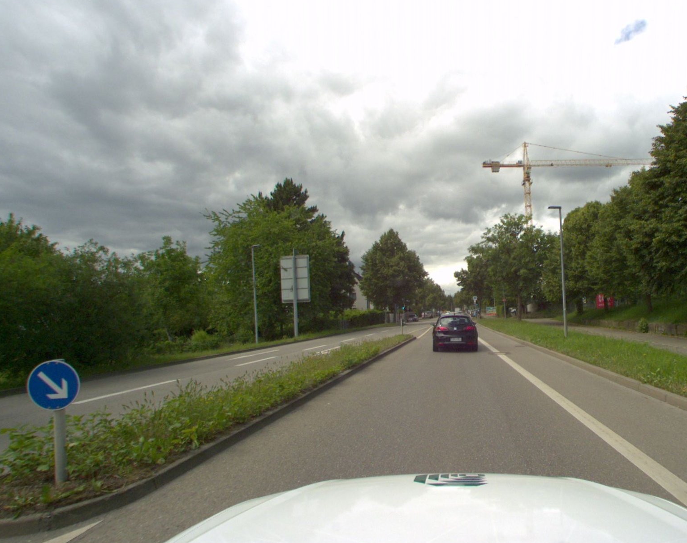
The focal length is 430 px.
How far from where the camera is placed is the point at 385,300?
58603mm

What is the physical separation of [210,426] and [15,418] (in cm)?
548

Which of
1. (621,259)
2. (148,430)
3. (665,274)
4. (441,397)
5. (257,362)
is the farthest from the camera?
(621,259)

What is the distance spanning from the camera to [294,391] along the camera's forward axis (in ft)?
23.7

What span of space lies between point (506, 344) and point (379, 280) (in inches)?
1652

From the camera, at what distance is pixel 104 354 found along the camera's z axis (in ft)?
52.9

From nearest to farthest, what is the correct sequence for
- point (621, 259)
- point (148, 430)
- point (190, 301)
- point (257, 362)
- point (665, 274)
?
point (148, 430)
point (257, 362)
point (665, 274)
point (621, 259)
point (190, 301)

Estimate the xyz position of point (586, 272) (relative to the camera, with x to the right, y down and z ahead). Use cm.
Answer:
(1973, -8, 3204)

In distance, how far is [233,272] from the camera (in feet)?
124

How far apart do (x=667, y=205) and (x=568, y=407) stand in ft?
58.7

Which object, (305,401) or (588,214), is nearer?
(305,401)

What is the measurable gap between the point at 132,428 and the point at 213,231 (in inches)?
1349

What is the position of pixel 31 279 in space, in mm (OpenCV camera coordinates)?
(-7659, 291, 13259)

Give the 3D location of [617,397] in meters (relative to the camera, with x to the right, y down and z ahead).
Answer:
(4.66, 2.11, 6.48)

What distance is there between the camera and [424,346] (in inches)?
728

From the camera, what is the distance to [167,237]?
56.9 metres

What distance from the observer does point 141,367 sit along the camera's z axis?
669 inches

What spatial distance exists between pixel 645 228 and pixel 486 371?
13831mm

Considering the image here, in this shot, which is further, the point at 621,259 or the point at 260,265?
the point at 260,265

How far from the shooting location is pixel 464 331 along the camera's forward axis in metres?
15.0

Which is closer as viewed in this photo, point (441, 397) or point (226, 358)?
point (441, 397)

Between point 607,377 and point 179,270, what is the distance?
5233 cm

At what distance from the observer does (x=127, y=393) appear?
10.8 m
